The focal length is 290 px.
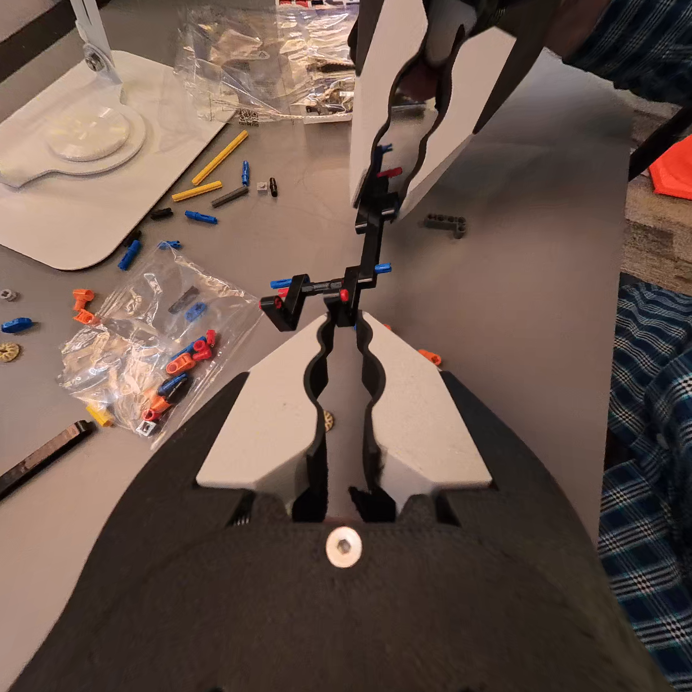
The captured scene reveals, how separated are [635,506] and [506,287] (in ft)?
0.54

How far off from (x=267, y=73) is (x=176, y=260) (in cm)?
21.8

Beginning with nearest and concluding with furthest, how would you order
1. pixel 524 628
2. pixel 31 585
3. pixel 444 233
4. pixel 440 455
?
pixel 524 628, pixel 440 455, pixel 31 585, pixel 444 233

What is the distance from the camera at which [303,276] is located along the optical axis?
15.5cm

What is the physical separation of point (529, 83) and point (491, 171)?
139 mm

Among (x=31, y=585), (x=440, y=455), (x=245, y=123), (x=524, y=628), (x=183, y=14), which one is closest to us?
(x=524, y=628)

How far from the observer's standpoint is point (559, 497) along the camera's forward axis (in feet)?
0.20

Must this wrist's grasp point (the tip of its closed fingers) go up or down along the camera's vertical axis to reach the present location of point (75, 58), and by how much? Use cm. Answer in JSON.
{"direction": "up", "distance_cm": 27.1}

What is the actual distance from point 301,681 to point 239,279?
0.689ft

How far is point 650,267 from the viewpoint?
108.0 centimetres

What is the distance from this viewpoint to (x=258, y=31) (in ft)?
0.99

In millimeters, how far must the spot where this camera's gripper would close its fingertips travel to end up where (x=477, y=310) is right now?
111

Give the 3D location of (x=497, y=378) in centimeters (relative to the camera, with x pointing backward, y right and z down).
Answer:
(-19.2, 10.0, 2.2)

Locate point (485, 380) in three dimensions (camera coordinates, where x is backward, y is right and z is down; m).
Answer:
(-0.191, 0.092, 0.023)

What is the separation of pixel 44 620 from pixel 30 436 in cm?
9.4

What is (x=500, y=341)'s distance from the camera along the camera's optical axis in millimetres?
201

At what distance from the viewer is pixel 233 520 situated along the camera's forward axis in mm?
58

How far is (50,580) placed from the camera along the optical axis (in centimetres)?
14.7

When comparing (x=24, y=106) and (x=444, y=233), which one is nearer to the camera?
(x=444, y=233)

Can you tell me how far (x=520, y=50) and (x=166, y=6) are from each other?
41.3cm

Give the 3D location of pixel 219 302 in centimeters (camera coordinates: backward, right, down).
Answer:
(-20.4, -8.9, -3.0)

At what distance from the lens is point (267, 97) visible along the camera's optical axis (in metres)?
0.27

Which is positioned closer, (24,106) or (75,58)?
(24,106)

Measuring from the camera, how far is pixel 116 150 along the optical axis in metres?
0.24

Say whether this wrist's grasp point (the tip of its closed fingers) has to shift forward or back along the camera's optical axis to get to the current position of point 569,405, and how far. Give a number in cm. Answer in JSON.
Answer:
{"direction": "forward", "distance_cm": 3.6}

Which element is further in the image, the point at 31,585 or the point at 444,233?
the point at 444,233

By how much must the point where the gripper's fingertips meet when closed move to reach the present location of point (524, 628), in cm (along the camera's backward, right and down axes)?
(11.1, 2.5, 5.5)
